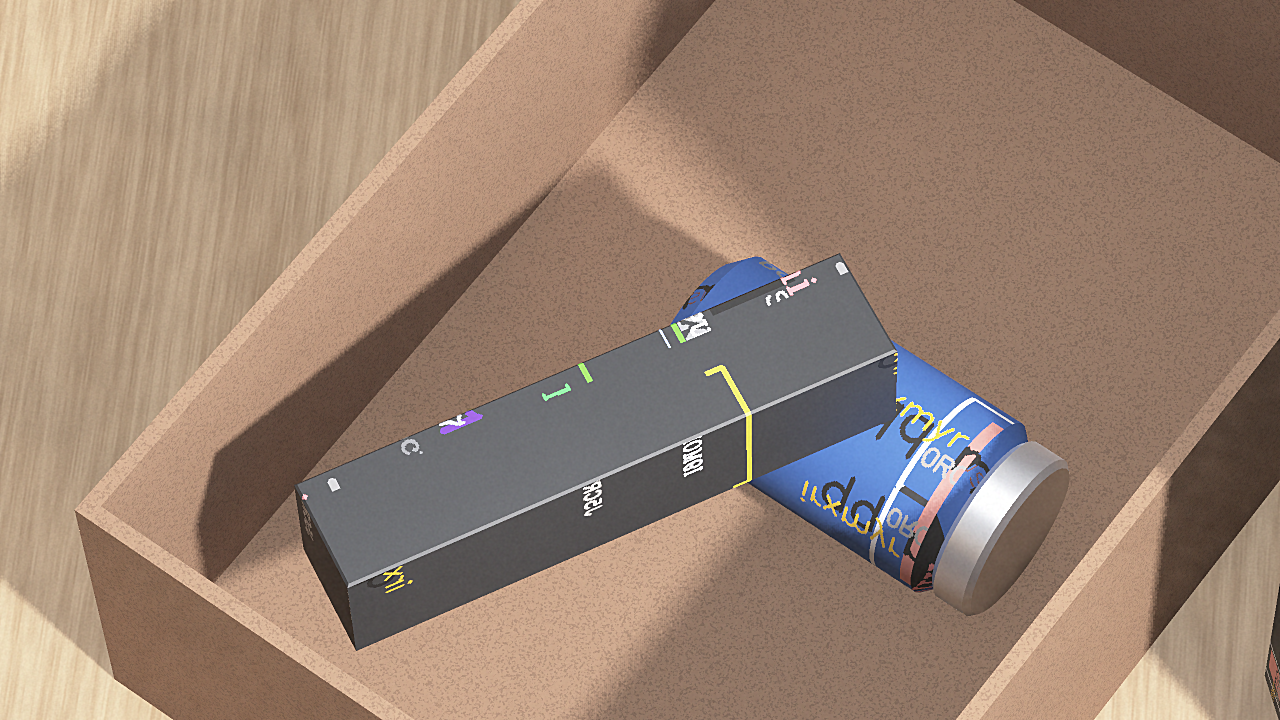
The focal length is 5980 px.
Q: What's the z-distance of the box at (597,451) from the camera? [feet]
A: 6.0 ft.
Q: How long would a straight line from the point at (1159,13) to the box at (597,451) be? [feet]
A: 0.9 ft.
Q: How far back from the lens is the point at (744,538)? [feet]
A: 6.3 ft.
Q: The point at (768,253) is how far from the camera? [feet]
A: 6.5 ft.
